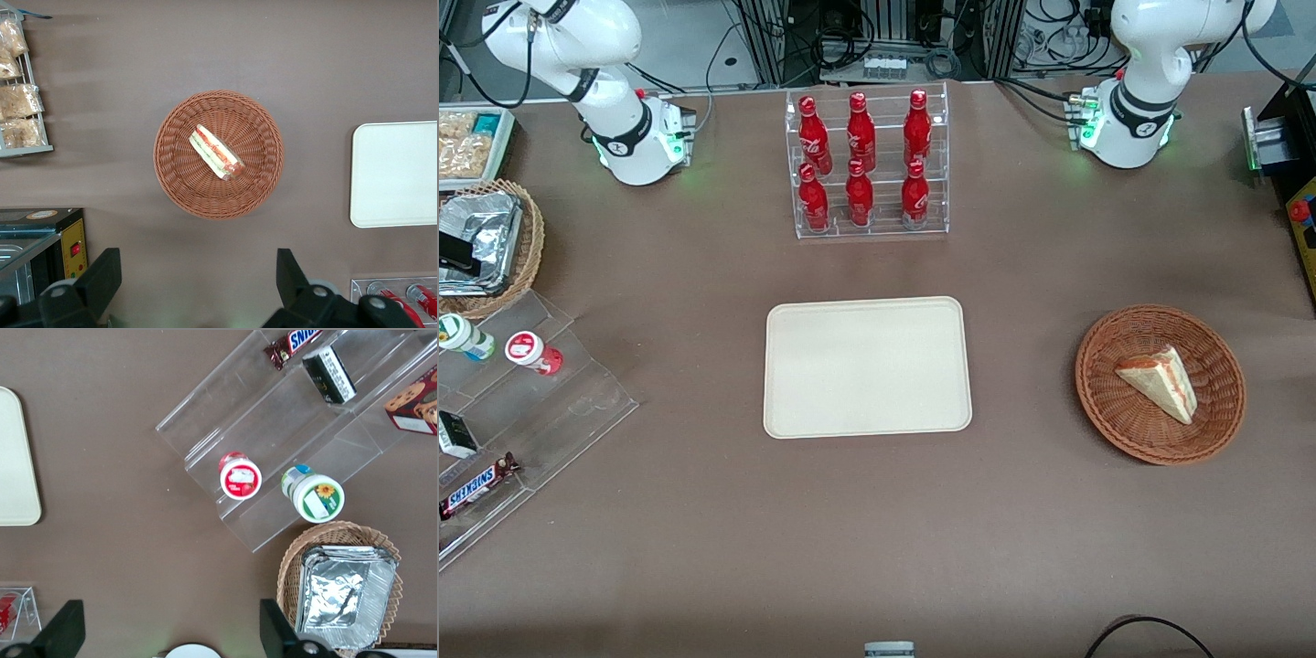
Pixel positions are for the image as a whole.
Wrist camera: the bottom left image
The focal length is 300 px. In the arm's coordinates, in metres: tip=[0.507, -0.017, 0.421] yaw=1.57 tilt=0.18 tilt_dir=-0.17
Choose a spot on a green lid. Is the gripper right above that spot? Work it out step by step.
Green lid: at (317, 494)
Going straight down, the gripper lands at: (192, 467)
Error right in the picture ≈ 0.146 m
Error up in the picture ≈ -0.004 m
Picture right, in the arm's axes = (cos(yaw), sin(yaw)) = (cos(1.57), sin(1.57)) = (0.001, 1.000)
Picture up, in the arm's axes = (-sin(yaw), cos(yaw)) = (-1.000, 0.001)
Move = error right · picture right + error up · picture up = 0.146 · (0.001, 1.000) + (-0.004) · (-1.000, 0.001) = (0.004, 0.146) m
New position = tip + move = (0.507, -0.017) + (0.004, 0.146) = (0.511, 0.129) m
Distance to move = √(0.004² + 0.146²) = 0.146 m
Lined up (within 0.02 m)? 0.146 ≥ 0.02, so no
